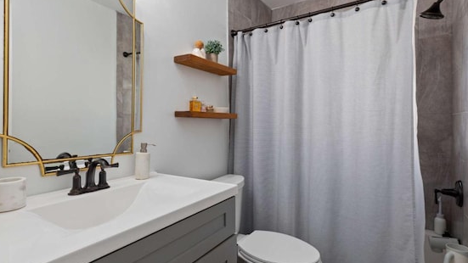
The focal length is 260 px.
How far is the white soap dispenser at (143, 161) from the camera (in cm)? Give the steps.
Edges: (146, 142), (139, 179)
Real size: about 19.2 cm
Size in pixels = sqrt((146 - 139)^2 + (179 - 142)^2) = 38 px
Distance from the camera = focal length * real size / size in pixels = 260 * 19.2 / 38 = 131.4 cm
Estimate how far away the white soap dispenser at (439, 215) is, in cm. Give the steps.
Edges: (440, 195), (440, 236)
Real size: about 30.0 cm
Size in pixels = 236 - 195 = 41 px
Distance from the camera = focal length * real size / size in pixels = 260 * 30.0 / 41 = 190.2 cm
